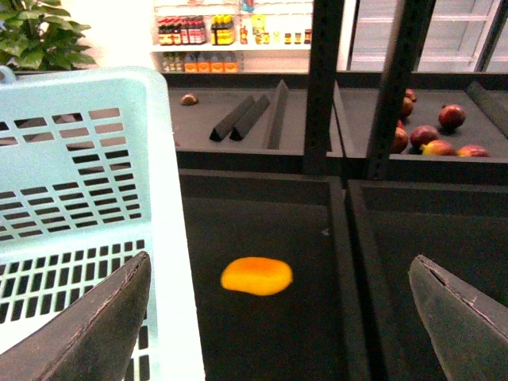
For my lab report, what is the width of the plain yellow fruit (m)?
=> 0.064 m
What's the depth to the plain yellow fruit (m)?
=> 0.537 m
